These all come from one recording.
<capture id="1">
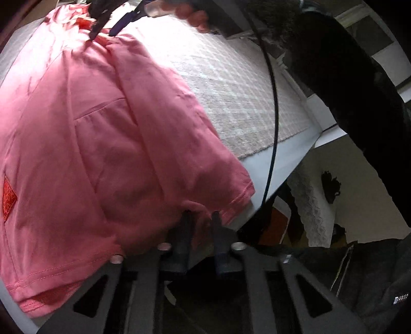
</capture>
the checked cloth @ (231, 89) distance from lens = 10.5 inches
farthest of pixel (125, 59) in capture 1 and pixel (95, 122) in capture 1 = pixel (125, 59) in capture 1
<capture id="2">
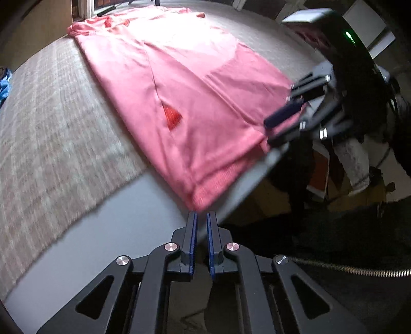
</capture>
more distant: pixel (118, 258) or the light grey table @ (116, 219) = the light grey table @ (116, 219)
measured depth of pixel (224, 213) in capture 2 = 5.8 inches
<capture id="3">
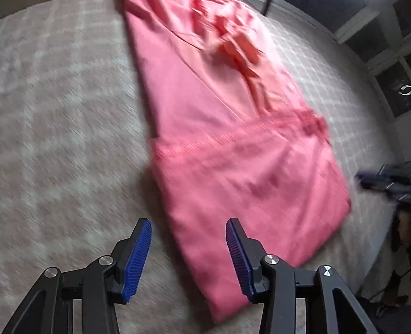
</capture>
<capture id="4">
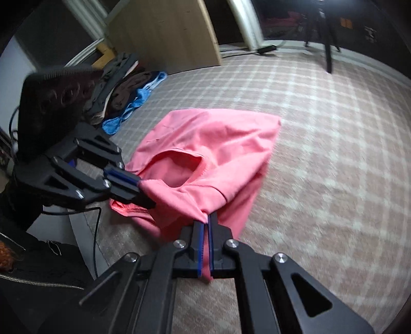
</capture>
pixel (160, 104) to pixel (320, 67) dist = 19.2 inches
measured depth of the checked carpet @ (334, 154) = 6.9 inches
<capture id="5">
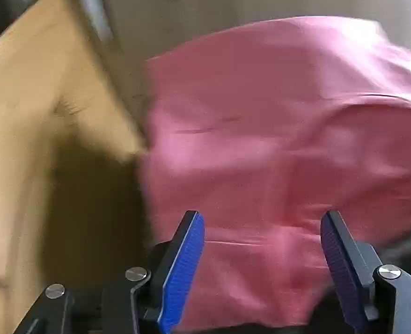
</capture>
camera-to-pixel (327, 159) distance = 6.7 inches
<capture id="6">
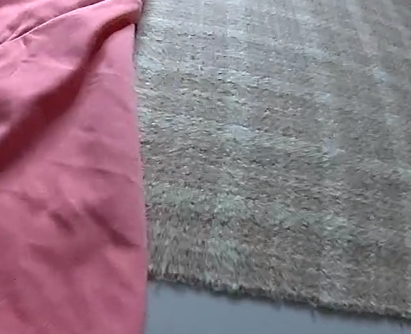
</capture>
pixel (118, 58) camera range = 8.9 inches
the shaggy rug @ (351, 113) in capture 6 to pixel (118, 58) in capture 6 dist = 6.1 inches
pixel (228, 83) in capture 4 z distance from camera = 14.4 inches
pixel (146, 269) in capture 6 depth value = 6.7 inches
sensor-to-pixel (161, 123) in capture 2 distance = 5.8 inches
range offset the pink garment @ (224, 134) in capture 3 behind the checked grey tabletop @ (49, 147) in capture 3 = 2.1 inches
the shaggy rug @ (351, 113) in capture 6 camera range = 9.8 inches
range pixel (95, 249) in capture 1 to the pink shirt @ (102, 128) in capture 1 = 3.7 inches
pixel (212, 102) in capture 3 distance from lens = 6.9 inches
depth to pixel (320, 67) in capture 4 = 10.7 inches
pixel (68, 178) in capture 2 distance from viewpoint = 4.3 inches
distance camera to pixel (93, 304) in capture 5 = 3.0 inches
